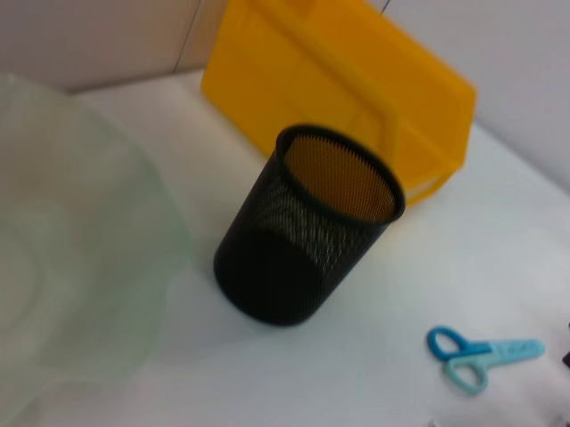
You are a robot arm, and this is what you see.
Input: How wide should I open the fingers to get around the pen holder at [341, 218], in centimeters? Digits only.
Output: 7.8
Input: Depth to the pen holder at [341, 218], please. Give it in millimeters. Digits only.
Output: 281
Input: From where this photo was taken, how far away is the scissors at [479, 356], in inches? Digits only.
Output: 16.0
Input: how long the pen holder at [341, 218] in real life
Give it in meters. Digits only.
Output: 0.127
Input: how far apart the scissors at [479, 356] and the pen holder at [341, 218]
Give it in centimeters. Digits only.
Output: 20.0
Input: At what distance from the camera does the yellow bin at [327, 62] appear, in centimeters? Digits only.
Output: 39.9
